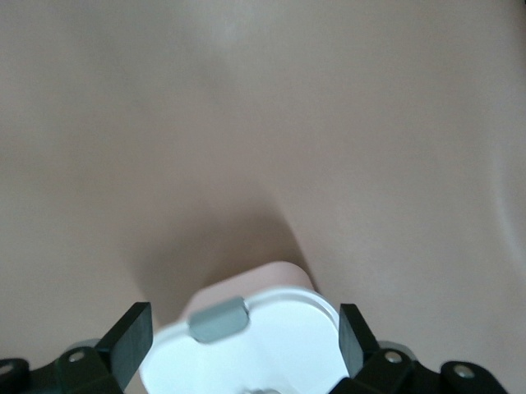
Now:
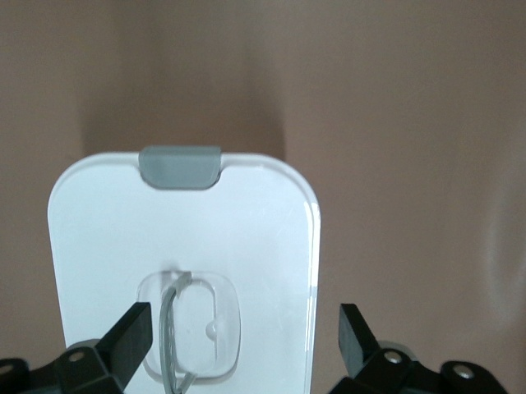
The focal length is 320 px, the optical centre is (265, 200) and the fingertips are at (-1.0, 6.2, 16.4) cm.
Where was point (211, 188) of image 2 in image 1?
[247, 327]
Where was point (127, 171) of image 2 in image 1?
[185, 340]
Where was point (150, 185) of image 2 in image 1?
[204, 343]
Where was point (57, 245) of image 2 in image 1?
out of view
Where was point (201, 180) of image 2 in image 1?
[238, 325]
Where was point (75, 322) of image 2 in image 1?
out of view
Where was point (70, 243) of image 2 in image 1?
out of view
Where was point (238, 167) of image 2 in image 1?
[262, 307]
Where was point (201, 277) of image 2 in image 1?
[269, 388]
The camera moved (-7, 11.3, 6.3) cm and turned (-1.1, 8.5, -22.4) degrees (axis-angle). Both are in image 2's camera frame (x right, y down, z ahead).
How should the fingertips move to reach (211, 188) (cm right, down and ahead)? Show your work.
Match in image 1: (247, 327)
Lens distortion: small
Without the rotation = (247, 327) rotated by (1.1, -8.5, 22.4) degrees = (153, 298)
Disparity in y = 298 - 188 = 110 px
Pixels from centre = 298 - 200 = 98 px
Depth = (focal length * move down - pixels from centre * move ahead) / disparity = (320 * 11.3 - 98 * 6.3) / 110 = (3616 - 617.4) / 110 = 2998.6 / 110 = 27.3 cm
Right of the camera = (x - centre x) * depth / focal length = (211 - 265) * 27.3 / 320 = -4.6 cm
Down from the camera = (y - centre y) * depth / focal length = (188 - 200) * 27.3 / 320 = -1.0 cm
From the fingertips = (right, down, depth) - fingertips = (-4.6, -1.0, 27.3) - (-1.0, 6.2, 16.4) = (-3.6, -7.2, 10.9) cm
Between the fingers? no
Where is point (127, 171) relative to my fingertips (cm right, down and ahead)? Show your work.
Match in image 1: (185, 340)
Lens distortion: small
Without the rotation = (185, 340) rotated by (1.1, -8.5, 22.4) degrees = (84, 289)
Disparity in y = 289 - 171 = 118 px
Pixels from centre = 289 - 200 = 89 px
Depth = (focal length * move down - pixels from centre * move ahead) / disparity = (320 * 11.3 - 89 * 6.3) / 118 = (3616 - 560.7) / 118 = 3055.3 / 118 = 25.9 cm
Right of the camera = (x - centre x) * depth / focal length = (127 - 265) * 25.9 / 320 = -11.2 cm
Down from the camera = (y - centre y) * depth / focal length = (171 - 200) * 25.9 / 320 = -2.3 cm
From the fingertips = (right, down, depth) - fingertips = (-11.2, -2.3, 25.9) - (-1.0, 6.2, 16.4) = (-10.2, -8.5, 9.5) cm
Between the fingers? no
